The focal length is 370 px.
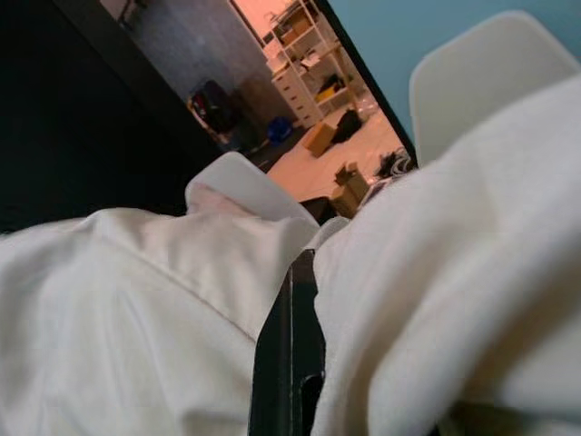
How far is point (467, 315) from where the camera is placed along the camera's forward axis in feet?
0.207

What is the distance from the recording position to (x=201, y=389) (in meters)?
0.095

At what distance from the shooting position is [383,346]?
0.206 ft

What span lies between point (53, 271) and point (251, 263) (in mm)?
88

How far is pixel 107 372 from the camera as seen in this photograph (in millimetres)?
112

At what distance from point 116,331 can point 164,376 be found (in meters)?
0.028

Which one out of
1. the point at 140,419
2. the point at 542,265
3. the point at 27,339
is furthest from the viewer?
the point at 27,339

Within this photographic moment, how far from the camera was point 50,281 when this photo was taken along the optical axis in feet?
0.485

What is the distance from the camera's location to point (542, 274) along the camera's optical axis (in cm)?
6.3

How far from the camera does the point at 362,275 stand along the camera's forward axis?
0.068 meters

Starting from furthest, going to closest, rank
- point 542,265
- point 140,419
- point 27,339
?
point 27,339
point 140,419
point 542,265

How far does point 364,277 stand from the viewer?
0.067 meters

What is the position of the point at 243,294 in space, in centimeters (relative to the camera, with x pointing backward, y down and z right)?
(-11.3, 2.5, -1.4)

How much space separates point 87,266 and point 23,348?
0.038 meters

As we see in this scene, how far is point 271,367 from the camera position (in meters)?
0.069

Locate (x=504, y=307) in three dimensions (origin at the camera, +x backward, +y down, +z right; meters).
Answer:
(-0.063, 0.016, 0.037)

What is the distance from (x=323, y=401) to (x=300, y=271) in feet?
0.097

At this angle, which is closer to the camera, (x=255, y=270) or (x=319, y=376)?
(x=319, y=376)

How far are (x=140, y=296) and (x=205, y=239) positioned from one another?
30mm

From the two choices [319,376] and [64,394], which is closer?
[319,376]

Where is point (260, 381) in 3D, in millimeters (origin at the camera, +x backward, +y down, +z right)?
(-70, 32, -6)

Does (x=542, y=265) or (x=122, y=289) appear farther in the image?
(x=122, y=289)

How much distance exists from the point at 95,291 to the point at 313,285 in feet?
0.307
